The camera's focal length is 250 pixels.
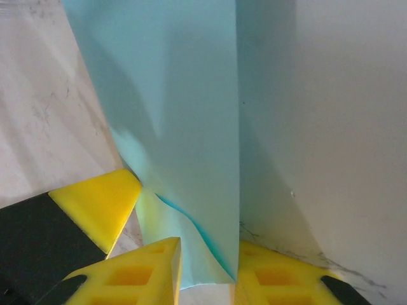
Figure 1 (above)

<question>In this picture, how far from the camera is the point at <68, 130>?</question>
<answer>approx. 20.6 cm</answer>
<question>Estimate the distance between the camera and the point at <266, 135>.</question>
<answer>approx. 6.5 cm</answer>
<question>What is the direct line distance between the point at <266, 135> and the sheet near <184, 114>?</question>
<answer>approx. 3.1 cm</answer>
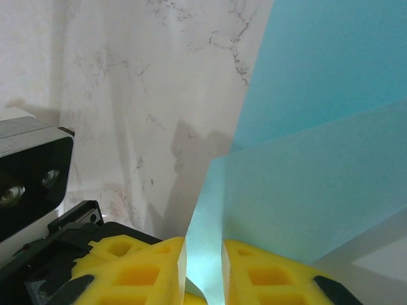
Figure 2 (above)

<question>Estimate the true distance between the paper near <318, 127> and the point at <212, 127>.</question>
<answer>approx. 6.1 cm</answer>
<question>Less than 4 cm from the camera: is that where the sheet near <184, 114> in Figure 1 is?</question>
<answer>no</answer>
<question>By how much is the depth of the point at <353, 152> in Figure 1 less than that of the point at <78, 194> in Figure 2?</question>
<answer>33.5 cm</answer>
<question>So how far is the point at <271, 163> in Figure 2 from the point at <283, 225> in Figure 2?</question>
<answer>approx. 2.0 cm</answer>
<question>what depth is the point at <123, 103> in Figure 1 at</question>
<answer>approx. 11.4 cm</answer>
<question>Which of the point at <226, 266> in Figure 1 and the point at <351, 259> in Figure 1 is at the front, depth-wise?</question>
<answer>the point at <351, 259> in Figure 1</answer>
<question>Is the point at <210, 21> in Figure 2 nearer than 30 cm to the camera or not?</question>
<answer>yes</answer>
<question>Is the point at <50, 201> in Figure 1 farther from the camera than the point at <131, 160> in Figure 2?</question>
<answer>no</answer>
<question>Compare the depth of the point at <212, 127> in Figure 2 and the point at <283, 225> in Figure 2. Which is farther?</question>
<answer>the point at <212, 127> in Figure 2</answer>
